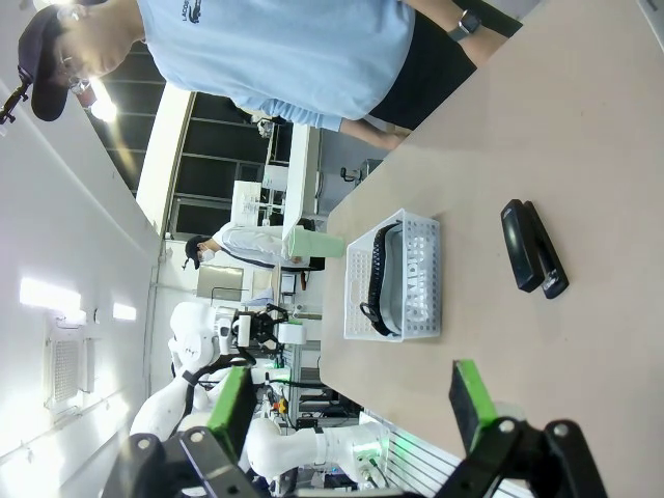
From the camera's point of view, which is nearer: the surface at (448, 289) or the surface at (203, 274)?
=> surface at (448, 289)
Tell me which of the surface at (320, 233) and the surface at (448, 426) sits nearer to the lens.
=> surface at (448, 426)
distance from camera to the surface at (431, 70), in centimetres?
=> 68.7
